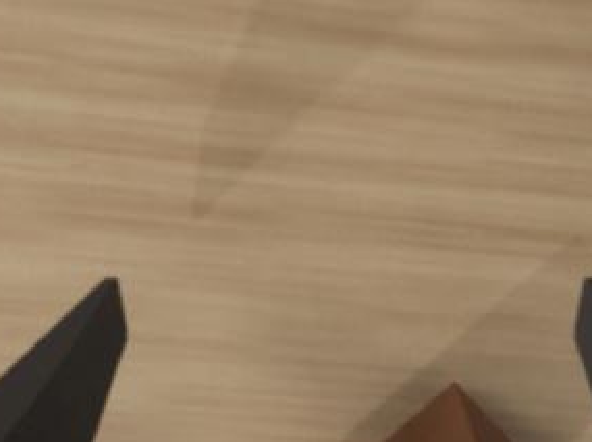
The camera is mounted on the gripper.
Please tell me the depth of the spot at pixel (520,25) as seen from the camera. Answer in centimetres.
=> around 16.3 cm
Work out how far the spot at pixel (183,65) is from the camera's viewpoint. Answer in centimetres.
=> around 17.0 cm
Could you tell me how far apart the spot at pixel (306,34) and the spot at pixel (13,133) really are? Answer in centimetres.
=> around 7.4 cm
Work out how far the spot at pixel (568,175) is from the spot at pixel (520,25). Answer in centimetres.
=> around 3.9 cm
